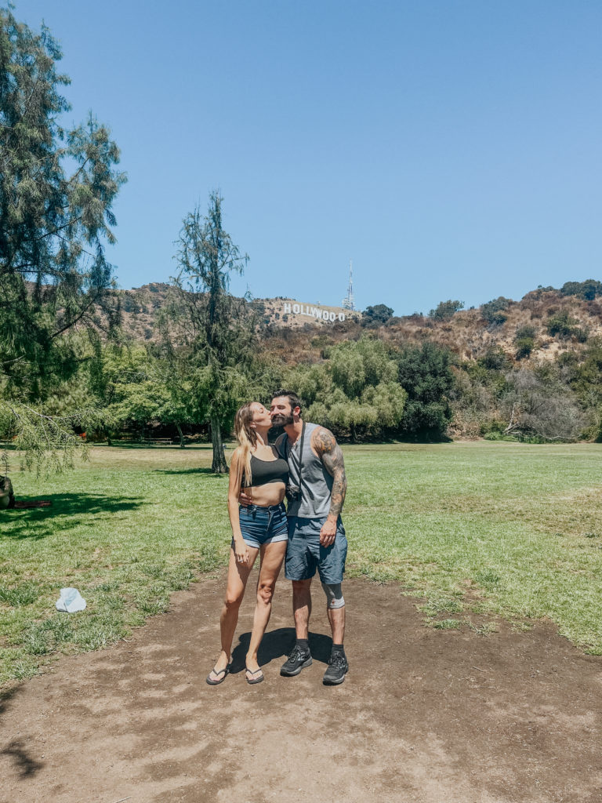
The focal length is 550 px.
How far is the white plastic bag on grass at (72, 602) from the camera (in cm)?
663.3
